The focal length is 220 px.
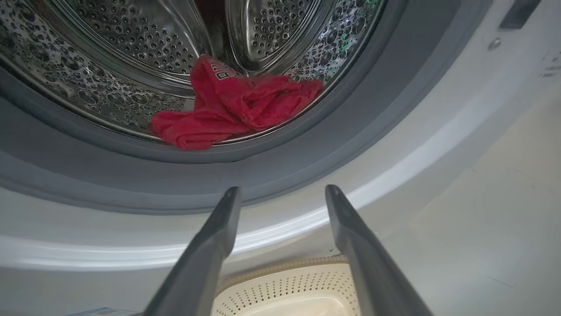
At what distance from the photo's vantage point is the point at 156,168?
7.46 inches

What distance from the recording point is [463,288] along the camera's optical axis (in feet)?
1.354

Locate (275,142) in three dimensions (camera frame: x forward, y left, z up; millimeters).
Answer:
(210, 4, 8)

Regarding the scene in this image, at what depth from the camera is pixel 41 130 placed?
14.5cm

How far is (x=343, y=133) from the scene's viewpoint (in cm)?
17.7

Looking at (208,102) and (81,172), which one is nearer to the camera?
(81,172)

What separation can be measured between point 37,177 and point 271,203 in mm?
153

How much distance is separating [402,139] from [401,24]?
8.1cm

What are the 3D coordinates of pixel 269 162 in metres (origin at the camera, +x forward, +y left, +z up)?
(0.197, 0.009, -0.010)

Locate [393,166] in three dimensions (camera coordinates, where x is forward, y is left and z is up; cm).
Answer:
(19.8, -10.5, -1.3)

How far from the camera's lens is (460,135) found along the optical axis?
0.181 m

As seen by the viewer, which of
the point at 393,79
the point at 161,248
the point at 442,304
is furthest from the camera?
the point at 442,304

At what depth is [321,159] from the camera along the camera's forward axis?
0.590 ft

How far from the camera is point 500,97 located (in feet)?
0.510

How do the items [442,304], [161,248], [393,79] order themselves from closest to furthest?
[393,79], [161,248], [442,304]

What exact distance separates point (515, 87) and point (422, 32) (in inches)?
3.77

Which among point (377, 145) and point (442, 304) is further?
point (442, 304)

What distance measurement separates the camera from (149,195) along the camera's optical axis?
0.548ft

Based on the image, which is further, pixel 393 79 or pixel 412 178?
pixel 412 178

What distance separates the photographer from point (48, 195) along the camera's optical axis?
0.122 meters

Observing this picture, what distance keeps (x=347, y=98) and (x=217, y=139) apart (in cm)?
12.2

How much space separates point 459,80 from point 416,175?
104 mm
